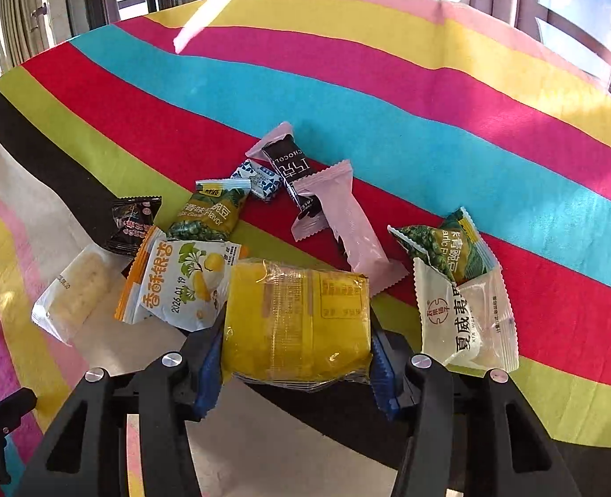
**What's the camera's distance to point <214, 54>?**
Judging by eye, point <214, 54> is 0.218 metres from the camera.

**Work out how far the yellow packet at <297, 322> is from the camera's viewpoint.**
Looking through the camera, the yellow packet at <297, 322> is about 0.091 metres away.

**Can you tell how far point <168, 313> is from the camera?**
The range from the camera to point <168, 313> is 0.125 metres.

